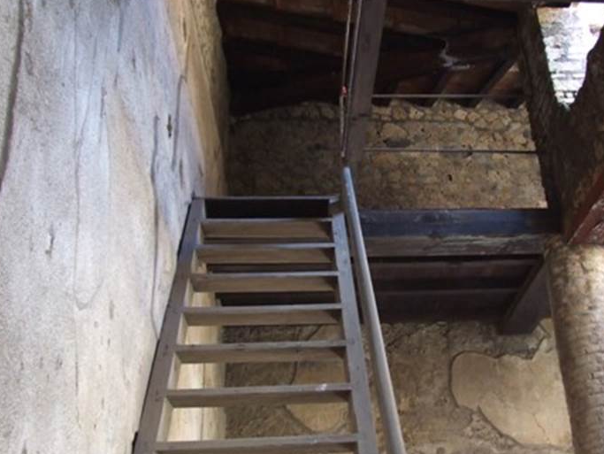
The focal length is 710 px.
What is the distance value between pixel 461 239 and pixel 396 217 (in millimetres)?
533

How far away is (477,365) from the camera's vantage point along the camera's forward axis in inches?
280

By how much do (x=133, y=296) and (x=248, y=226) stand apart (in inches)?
65.7

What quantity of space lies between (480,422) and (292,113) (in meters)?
3.82

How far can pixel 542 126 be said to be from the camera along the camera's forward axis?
5.90 meters

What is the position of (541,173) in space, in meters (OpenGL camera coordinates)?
(2.00, 0.45, -5.77)

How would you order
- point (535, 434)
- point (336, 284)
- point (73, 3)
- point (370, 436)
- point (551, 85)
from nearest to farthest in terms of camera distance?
point (73, 3) → point (370, 436) → point (336, 284) → point (551, 85) → point (535, 434)

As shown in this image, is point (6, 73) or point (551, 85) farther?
point (551, 85)

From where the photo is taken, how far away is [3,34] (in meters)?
1.83

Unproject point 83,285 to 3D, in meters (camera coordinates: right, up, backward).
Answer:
(-0.72, -0.20, -2.42)

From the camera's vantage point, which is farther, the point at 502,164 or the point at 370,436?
the point at 502,164

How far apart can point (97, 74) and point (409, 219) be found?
3270mm

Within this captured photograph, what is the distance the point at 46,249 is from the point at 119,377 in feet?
3.08

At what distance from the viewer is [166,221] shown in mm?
3910

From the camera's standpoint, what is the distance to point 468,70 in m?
7.73

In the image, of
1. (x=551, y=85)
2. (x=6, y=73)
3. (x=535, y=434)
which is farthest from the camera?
(x=535, y=434)

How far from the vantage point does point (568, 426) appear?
22.2ft

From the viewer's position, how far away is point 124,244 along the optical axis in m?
2.98

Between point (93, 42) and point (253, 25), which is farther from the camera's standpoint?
point (253, 25)

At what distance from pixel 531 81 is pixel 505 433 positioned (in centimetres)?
337

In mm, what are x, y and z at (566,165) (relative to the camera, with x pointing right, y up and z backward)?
(2023, 475, -5267)

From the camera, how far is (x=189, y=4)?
16.7 ft

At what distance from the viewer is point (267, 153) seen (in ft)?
24.9
